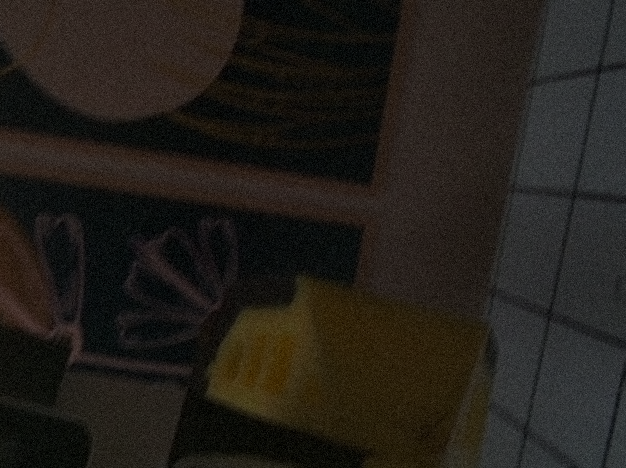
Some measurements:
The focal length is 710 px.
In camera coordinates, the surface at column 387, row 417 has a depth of 10.6 cm.
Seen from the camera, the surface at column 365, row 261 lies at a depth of 76.0 cm.
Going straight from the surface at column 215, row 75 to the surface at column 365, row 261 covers 24.8 cm.
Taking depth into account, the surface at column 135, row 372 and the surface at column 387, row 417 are 65.1 cm apart.
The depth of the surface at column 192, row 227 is 71.7 cm.
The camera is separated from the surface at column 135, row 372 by 71.6 cm.
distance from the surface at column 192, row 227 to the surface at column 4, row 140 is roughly 20.5 cm
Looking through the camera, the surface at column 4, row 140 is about 66.5 cm away.
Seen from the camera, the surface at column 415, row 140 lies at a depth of 75.6 cm.
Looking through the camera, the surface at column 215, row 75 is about 71.0 cm away.
